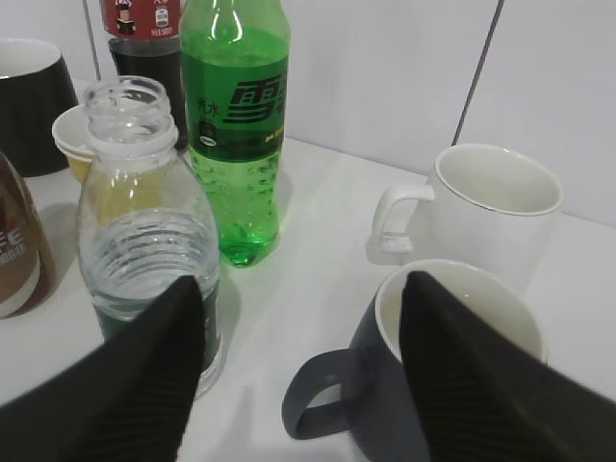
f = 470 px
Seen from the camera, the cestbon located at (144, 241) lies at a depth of 19 centimetres.
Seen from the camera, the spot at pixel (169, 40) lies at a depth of 39 centimetres.
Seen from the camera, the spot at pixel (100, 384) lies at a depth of 7 centimetres.
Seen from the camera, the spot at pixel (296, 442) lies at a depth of 24 centimetres.
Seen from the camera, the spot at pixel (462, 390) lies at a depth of 8 centimetres.
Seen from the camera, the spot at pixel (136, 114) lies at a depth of 17 centimetres.
